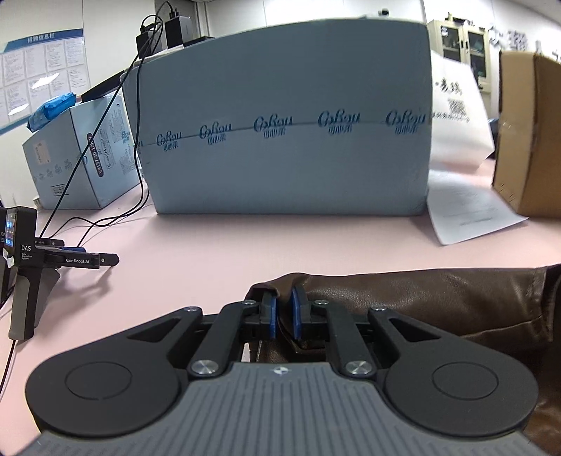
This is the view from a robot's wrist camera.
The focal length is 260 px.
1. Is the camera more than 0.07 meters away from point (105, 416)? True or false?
false
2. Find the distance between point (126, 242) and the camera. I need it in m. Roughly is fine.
about 0.39 meters
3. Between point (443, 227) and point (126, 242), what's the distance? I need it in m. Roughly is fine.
about 0.50 meters
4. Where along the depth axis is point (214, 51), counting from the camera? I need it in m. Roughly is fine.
about 0.30 meters
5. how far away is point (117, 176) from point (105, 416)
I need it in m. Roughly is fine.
about 0.71 meters
